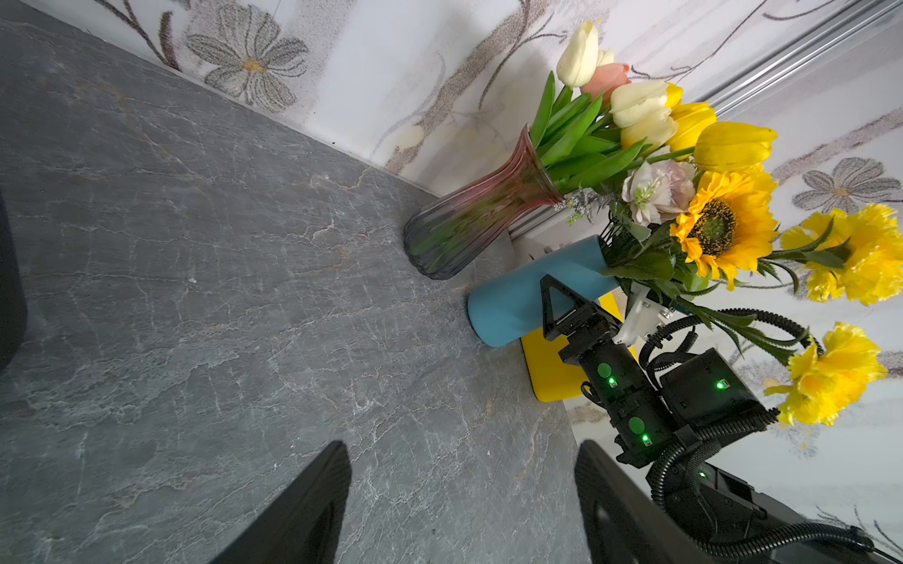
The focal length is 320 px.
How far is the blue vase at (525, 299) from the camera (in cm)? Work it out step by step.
Real size ≈ 20.6 cm
Edges: (471, 324), (606, 263)
Size in pixels = √((606 - 471)² + (324 - 263)²) = 148 px
Depth = focal length × real size / size in pixels = 320 × 20.6 / 148 = 44.5 cm
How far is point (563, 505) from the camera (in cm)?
49.3
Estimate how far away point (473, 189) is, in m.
0.387
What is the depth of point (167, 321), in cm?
21.8
